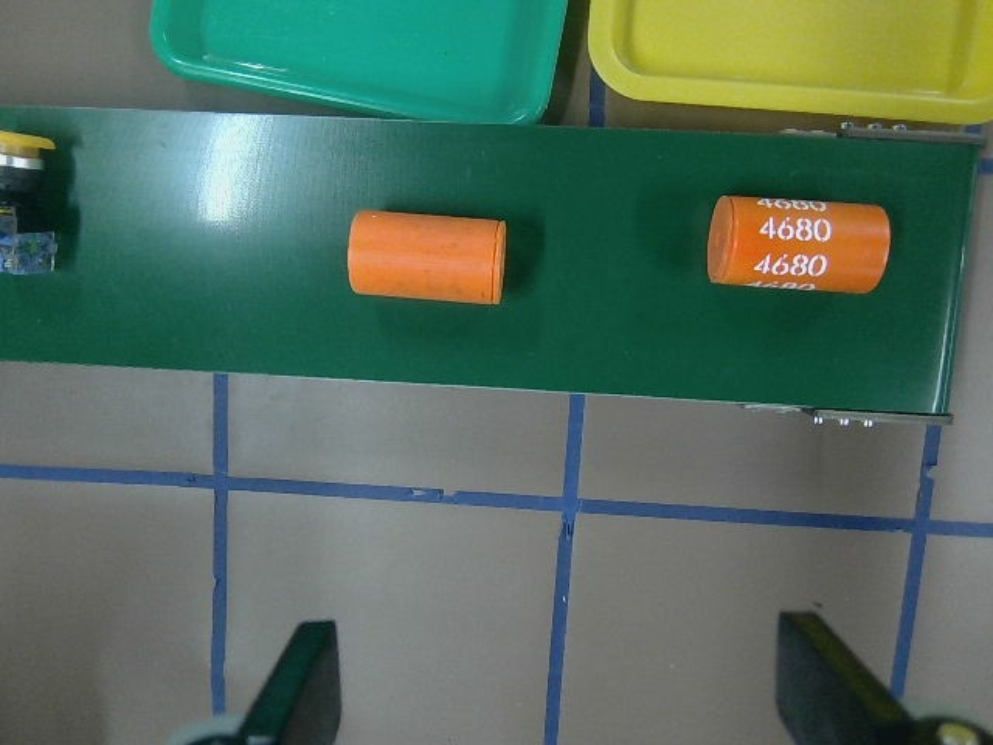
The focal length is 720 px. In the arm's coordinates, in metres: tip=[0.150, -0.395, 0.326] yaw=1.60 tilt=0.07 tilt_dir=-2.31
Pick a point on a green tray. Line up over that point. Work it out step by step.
Green tray: at (205, 221)
Where the gripper would land: (544, 426)
Gap right in the image ~ -0.191 m
Gap up in the image ~ 0.134 m
Image right, in the arm's axes = (cos(yaw), sin(yaw)) = (cos(1.60), sin(1.60)) = (-0.029, 1.000)
Image up, in the arm's axes = (-sin(yaw), cos(yaw)) = (-1.000, -0.029)
Move = gap right * image right + gap up * image up = -0.191 * (-0.029, 1.000) + 0.134 * (-1.000, -0.029) = (-0.128, -0.195) m
Goal = tip + move = (0.150, -0.395) + (-0.128, -0.195) = (0.022, -0.590) m
Distance to move = sqrt((-0.128)**2 + (-0.195)**2) = 0.233 m
Lined up already (within 0.02 m)? 0.233 >= 0.02, so no
